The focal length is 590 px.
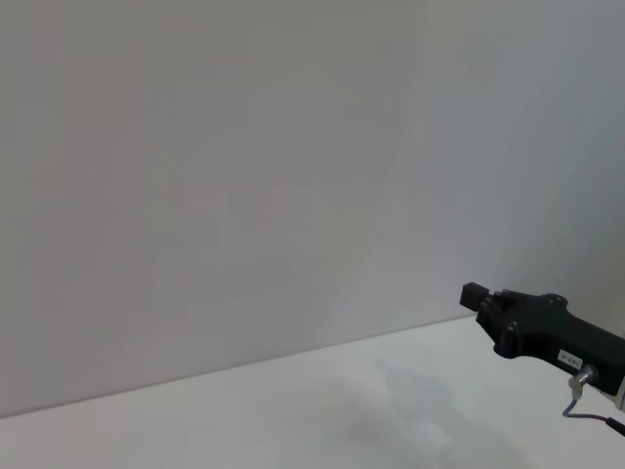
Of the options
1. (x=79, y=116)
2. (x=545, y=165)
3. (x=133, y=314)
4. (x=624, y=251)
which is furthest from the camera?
(x=624, y=251)

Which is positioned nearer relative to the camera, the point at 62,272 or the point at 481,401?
the point at 62,272

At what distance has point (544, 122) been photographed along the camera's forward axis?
75.4 cm

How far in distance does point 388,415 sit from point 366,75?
0.362 metres

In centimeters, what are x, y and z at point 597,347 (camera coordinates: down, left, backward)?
(7.9, -20.9, -43.3)

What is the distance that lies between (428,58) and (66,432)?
20.07 inches

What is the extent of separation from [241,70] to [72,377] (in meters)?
0.338

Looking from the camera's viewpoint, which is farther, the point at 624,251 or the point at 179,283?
the point at 624,251

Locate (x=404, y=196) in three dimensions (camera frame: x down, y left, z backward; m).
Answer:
(-0.047, -0.115, -0.692)

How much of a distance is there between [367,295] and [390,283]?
1.36 inches

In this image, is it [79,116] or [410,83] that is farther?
[410,83]

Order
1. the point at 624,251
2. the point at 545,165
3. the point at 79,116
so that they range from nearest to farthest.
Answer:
the point at 79,116 → the point at 545,165 → the point at 624,251

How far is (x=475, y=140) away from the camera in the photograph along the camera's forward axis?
0.706 metres

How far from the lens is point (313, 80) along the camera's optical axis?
561 mm

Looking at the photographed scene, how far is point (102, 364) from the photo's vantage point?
598 mm

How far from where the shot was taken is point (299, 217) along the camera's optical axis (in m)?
0.626

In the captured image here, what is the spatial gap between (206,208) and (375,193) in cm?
20.1

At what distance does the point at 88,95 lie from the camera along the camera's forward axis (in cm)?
47.0

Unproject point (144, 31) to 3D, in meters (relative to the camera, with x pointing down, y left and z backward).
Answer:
(-0.161, 0.127, -0.469)

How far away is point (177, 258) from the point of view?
0.576 m

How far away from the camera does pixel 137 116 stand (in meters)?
0.494

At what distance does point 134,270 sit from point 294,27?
0.870 ft

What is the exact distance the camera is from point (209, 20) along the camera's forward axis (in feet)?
1.606
